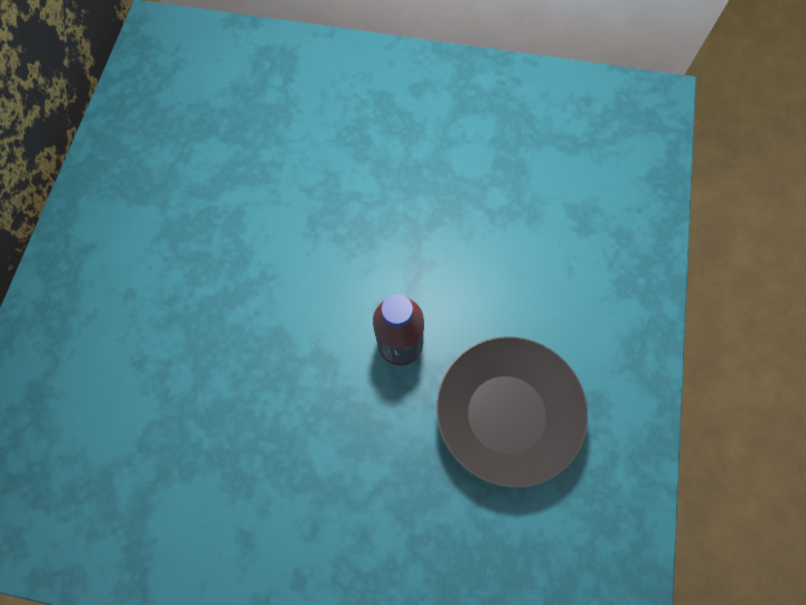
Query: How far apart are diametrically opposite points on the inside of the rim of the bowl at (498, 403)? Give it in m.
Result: 0.156
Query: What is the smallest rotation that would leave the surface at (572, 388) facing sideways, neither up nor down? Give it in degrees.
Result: 41
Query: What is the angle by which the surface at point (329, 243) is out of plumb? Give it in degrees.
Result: 90
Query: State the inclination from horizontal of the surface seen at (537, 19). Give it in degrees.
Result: 90
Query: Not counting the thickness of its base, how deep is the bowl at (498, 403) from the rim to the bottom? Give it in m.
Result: 0.037
